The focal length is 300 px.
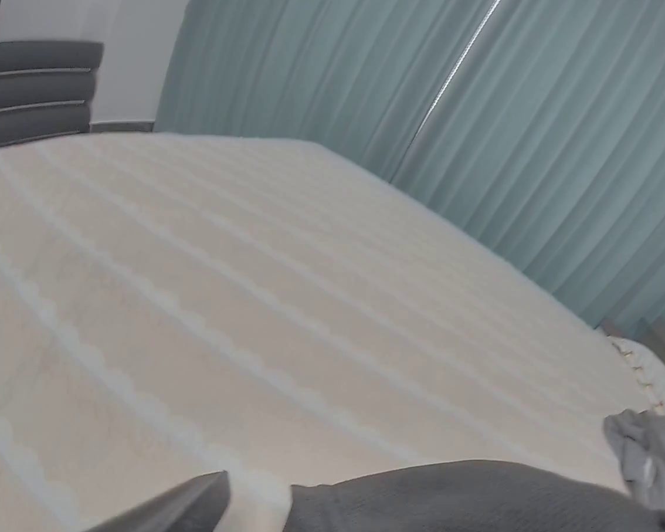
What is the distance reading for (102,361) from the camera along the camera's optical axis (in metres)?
0.17

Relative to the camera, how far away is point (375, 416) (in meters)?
0.22

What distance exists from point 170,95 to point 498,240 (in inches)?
84.63

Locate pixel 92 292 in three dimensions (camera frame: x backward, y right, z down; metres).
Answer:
(-0.209, -0.192, 0.013)

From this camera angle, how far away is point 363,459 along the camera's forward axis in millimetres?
182

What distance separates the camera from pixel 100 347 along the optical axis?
0.18 meters

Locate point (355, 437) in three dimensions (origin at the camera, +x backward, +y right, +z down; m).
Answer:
(-0.197, 0.015, 0.123)

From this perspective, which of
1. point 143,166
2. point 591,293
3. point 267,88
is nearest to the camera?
point 143,166

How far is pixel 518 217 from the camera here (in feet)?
4.23

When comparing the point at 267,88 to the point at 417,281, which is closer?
the point at 417,281

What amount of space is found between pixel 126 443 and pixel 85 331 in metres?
0.09

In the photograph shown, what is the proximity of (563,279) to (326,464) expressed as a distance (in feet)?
5.21

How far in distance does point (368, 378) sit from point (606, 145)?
1.55 m

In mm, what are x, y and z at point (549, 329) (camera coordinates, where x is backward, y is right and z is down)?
(-635, 539, 138)

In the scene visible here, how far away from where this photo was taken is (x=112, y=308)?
0.21 metres

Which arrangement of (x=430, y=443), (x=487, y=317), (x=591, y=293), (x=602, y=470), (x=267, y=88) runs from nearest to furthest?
(x=430, y=443)
(x=602, y=470)
(x=487, y=317)
(x=591, y=293)
(x=267, y=88)

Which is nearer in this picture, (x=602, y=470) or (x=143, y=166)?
(x=602, y=470)

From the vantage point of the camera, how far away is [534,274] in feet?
4.34

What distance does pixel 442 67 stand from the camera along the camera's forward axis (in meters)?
1.23

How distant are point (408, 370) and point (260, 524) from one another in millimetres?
202

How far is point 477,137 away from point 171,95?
1.84 meters

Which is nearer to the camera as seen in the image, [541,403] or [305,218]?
[541,403]

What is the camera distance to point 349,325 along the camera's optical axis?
309 millimetres
